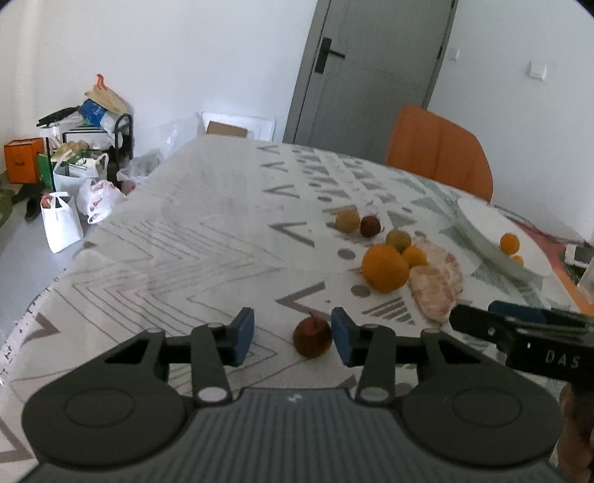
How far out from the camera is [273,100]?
1526 mm

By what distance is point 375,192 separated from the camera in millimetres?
408

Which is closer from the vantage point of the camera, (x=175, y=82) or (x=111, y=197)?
(x=111, y=197)

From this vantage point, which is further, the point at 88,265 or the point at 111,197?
the point at 111,197

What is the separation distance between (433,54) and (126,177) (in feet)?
6.92

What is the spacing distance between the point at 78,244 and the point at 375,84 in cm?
196.3

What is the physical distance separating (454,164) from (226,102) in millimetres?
1331

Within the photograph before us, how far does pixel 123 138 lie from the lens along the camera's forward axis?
1.42 metres

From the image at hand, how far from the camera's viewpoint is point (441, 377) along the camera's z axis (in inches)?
2.40

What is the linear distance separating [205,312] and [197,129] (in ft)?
5.02

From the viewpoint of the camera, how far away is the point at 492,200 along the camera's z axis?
1.07 m

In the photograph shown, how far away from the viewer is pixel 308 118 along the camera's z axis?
5.257 ft

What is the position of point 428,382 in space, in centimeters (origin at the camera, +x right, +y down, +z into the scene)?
(3.5, 3.5, 6.0)

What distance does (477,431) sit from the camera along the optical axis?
0.130 feet

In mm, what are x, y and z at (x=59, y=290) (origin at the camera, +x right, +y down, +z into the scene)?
(-175, 31, 148)

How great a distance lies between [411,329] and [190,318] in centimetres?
17.0

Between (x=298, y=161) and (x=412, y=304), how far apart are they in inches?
12.24

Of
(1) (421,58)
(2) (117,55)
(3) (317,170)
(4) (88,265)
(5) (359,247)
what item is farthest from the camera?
(1) (421,58)

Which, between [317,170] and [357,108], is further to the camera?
[357,108]

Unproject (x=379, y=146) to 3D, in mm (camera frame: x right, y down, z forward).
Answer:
(581, -700, 1755)

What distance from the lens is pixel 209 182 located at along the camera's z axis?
1.056ft

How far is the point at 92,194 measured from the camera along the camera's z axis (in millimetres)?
1134

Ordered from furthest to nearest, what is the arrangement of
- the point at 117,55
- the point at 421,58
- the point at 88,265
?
the point at 421,58 → the point at 117,55 → the point at 88,265
